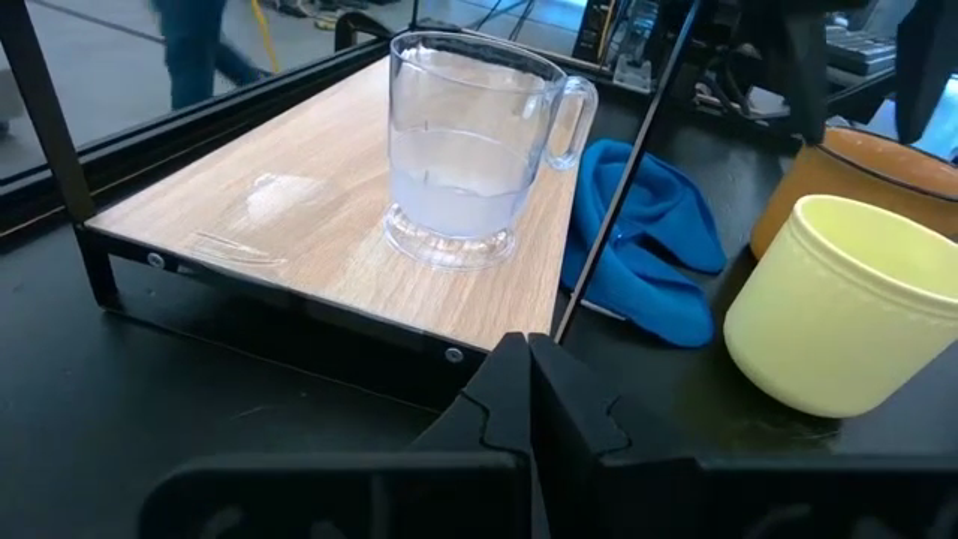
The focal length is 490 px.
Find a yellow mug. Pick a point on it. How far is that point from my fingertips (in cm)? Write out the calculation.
Where the fingertips would meet: at (527, 358), depth ≈ 11.0 cm
Yellow mug: at (843, 315), depth ≈ 20.8 cm
Forward = object depth - fingertip depth = 20.8 - 11.0 = 9.8 cm
Right of the fingertips ≈ 14.7 cm
Down from the fingertips ≈ -0.1 cm
Total distance = sqrt(forward^2 + right^2 + down^2) = sqrt(9.8^2 + 14.7^2 + (-0.1)^2) = 17.7 cm
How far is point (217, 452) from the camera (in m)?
0.18
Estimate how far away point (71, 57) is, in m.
2.40
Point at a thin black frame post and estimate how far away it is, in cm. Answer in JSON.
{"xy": [78, 199], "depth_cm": 19.2}
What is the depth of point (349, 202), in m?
0.25
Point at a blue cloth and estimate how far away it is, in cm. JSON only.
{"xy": [639, 286], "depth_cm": 28.1}
